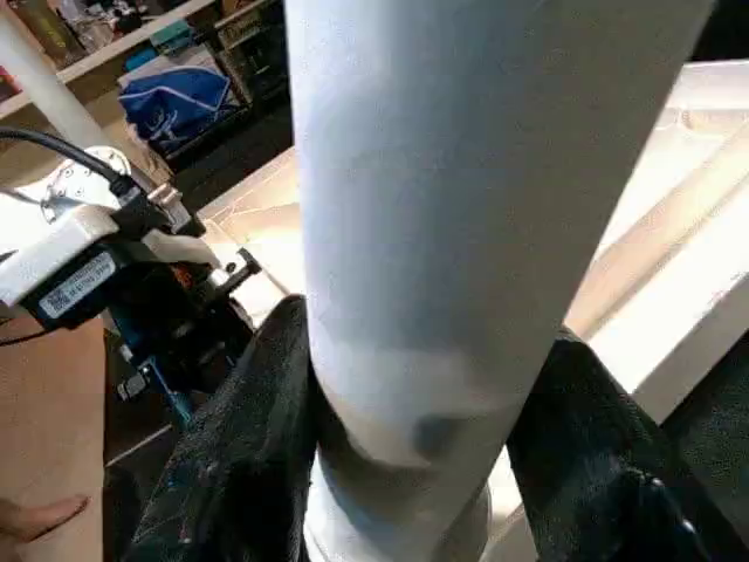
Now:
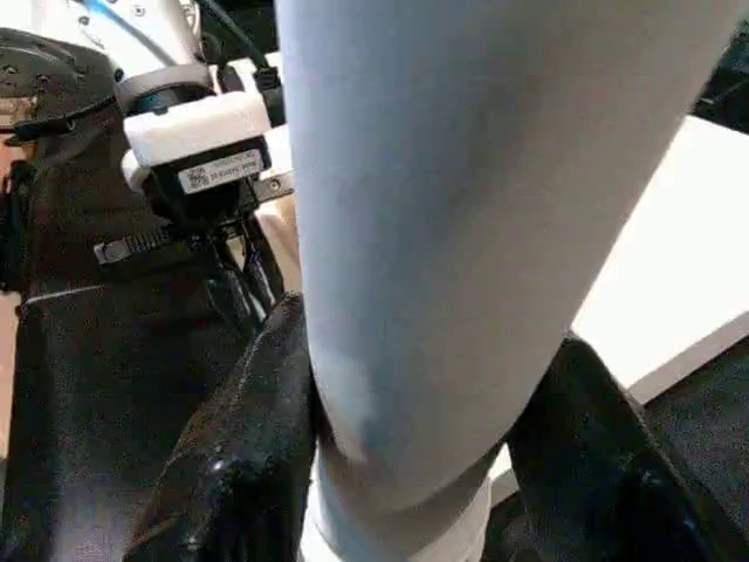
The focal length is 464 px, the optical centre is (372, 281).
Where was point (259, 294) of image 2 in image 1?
hidden
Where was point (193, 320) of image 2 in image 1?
hidden
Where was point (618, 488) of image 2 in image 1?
on the gripper
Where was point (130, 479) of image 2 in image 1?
out of view
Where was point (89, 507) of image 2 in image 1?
out of view
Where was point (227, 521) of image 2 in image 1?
on the gripper
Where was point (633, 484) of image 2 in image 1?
on the gripper
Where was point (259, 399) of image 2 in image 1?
on the gripper
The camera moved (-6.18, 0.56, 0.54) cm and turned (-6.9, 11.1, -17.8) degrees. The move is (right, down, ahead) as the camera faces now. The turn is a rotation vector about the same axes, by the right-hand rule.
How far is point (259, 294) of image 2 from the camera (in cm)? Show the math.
Same point in image 1: hidden, so can't triangulate
Depth ≈ 27.4 cm
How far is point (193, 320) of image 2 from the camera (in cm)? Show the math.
Same point in image 1: hidden, so can't triangulate
Depth ≈ 29.2 cm
